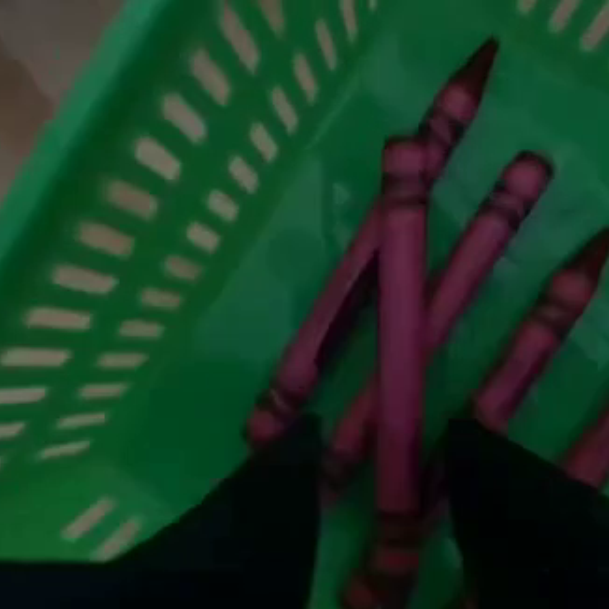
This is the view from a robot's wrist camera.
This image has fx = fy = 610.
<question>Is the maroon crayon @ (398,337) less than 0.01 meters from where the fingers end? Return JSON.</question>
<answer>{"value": false}</answer>
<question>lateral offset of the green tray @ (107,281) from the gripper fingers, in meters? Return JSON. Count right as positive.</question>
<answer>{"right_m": -0.048}</answer>
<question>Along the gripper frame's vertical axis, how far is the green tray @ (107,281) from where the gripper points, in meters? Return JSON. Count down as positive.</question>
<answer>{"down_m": -0.030}</answer>
